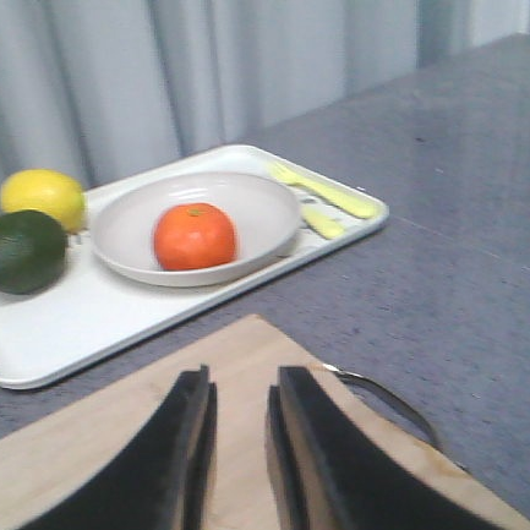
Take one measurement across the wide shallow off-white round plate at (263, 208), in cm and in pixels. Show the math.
Physical size ≈ 19.3 cm
Edge pixels: (91, 229), (298, 229)
Size in pixels = 298 - 91 = 207 px
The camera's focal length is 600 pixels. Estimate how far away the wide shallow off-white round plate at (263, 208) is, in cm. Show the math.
Distance from the camera = focal length * physical size / size in pixels = 600 * 19.3 / 207 = 55.9 cm
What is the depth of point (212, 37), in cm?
73.5
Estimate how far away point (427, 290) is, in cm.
46.8
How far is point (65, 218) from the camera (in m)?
0.581
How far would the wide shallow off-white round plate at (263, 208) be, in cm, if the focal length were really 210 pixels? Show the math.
Distance from the camera = focal length * physical size / size in pixels = 210 * 19.3 / 207 = 19.6 cm
